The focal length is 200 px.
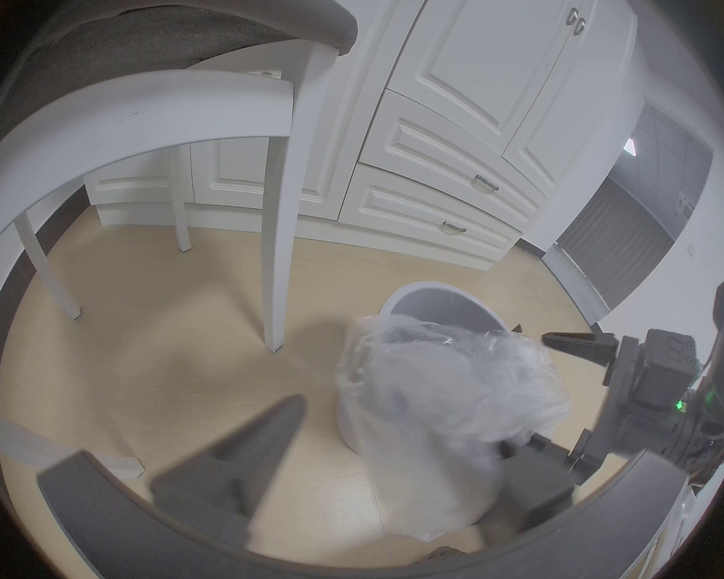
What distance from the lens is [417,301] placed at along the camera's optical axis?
242 mm

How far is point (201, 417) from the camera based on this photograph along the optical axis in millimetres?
236

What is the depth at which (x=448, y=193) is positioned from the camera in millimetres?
556

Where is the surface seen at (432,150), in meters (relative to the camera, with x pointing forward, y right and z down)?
(0.449, 0.180, -0.357)

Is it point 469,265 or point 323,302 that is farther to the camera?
point 469,265

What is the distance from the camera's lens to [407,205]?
576mm

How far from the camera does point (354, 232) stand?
0.629 meters

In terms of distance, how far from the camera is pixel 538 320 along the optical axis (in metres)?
0.853

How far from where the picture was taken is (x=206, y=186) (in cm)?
40.1

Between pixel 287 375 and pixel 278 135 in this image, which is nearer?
pixel 278 135

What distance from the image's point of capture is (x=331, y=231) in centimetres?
61.1

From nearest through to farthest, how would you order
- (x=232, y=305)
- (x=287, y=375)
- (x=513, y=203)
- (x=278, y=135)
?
(x=278, y=135) < (x=287, y=375) < (x=232, y=305) < (x=513, y=203)

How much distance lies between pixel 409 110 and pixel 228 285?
1.887 ft

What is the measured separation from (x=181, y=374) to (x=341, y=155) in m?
0.563

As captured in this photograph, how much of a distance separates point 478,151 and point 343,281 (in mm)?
530

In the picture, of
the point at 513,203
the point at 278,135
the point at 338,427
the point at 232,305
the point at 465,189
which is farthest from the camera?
the point at 513,203

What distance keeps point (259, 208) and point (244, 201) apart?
0.140 ft

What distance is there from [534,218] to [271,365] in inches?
41.34

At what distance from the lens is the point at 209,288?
0.391 metres

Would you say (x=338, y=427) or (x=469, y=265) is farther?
(x=469, y=265)

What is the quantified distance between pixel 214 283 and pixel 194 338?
0.463 ft

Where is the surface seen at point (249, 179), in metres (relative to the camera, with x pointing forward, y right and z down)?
(0.426, -0.276, -0.273)

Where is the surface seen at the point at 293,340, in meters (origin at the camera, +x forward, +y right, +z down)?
(0.390, -0.138, 0.101)
